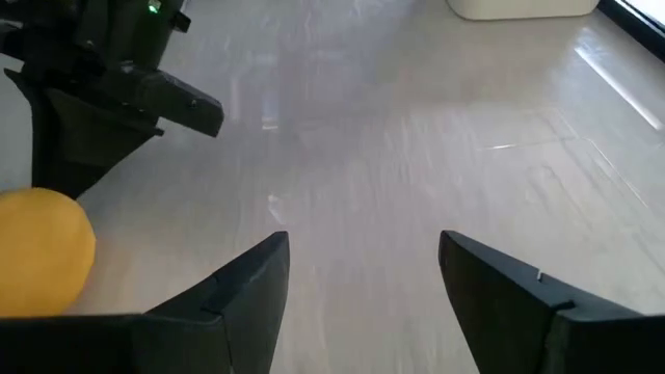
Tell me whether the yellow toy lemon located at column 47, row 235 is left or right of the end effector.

left

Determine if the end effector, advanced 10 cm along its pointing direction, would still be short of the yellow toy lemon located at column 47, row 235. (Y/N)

N.

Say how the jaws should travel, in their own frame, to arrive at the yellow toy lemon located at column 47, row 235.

Left 15.7 cm, down 2.6 cm and forward 5.2 cm.

